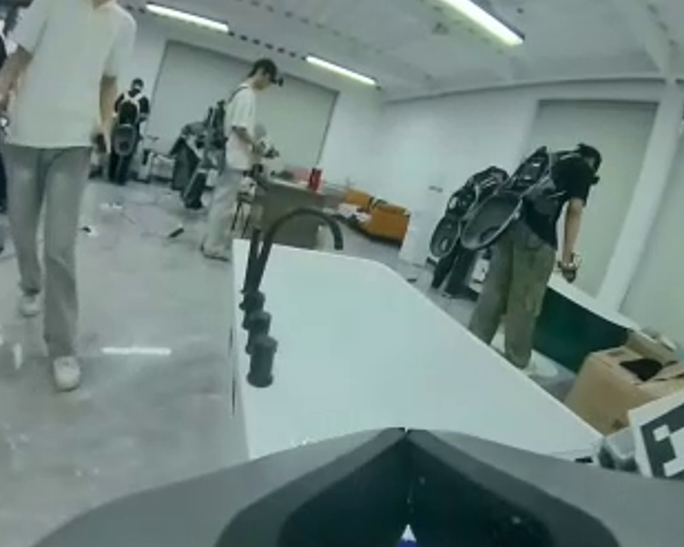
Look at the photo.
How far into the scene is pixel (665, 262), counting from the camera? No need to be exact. 227 centimeters
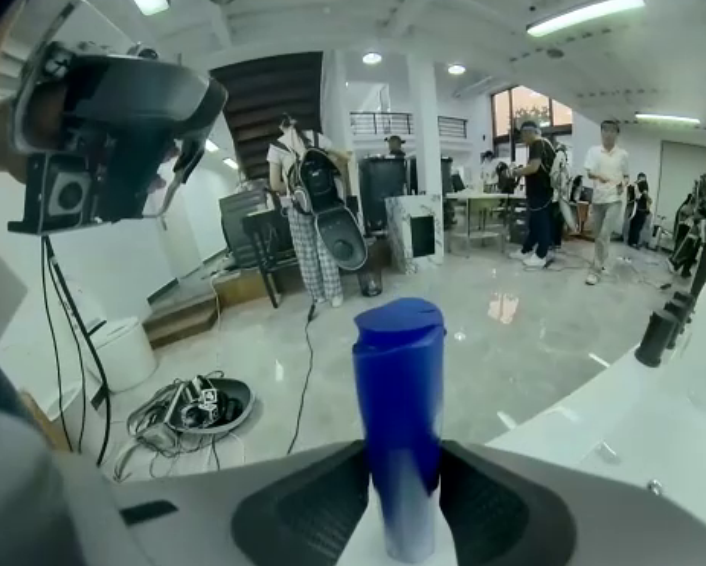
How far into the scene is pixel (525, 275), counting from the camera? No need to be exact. 201 centimeters
